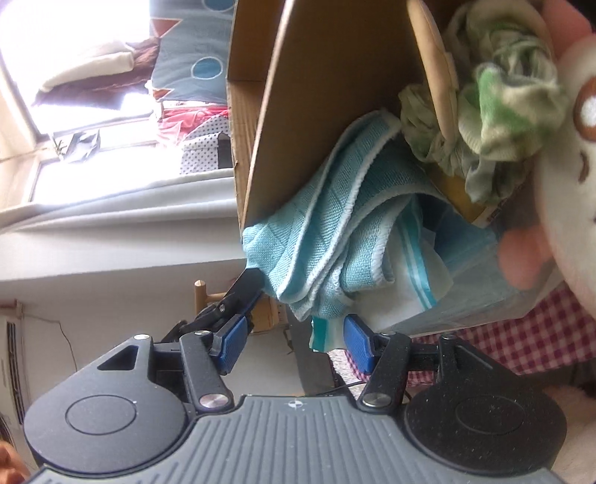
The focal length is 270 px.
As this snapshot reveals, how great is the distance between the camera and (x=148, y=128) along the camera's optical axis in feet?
6.664

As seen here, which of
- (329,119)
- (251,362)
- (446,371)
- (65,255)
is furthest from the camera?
(251,362)

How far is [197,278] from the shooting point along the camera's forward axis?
134.1 cm

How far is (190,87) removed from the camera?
5.261 ft

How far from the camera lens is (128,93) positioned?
41.18 inches

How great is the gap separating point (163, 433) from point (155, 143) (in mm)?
2606

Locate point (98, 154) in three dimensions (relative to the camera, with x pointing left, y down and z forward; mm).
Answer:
(1384, -701, 1498)

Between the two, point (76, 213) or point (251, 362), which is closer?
point (76, 213)

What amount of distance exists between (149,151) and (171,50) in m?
1.041

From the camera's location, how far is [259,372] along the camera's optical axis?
5.142ft

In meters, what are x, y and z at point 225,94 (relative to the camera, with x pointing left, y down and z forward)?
(0.507, -1.153, 1.724)

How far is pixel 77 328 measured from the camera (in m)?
1.225

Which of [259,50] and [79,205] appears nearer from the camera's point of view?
[259,50]

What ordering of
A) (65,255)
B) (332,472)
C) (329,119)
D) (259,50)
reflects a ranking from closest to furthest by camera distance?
1. (332,472)
2. (329,119)
3. (259,50)
4. (65,255)

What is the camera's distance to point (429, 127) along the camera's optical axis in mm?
87

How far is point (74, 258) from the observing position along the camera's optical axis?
1019 millimetres

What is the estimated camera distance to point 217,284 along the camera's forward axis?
1499 millimetres

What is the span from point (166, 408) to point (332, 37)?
13.1 centimetres

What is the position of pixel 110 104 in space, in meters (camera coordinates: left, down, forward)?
(0.924, -0.744, 1.005)

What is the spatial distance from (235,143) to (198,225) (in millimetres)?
965

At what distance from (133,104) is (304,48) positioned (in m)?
2.495

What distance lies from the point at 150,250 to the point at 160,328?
22.32 inches

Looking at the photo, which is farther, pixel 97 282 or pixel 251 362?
pixel 251 362
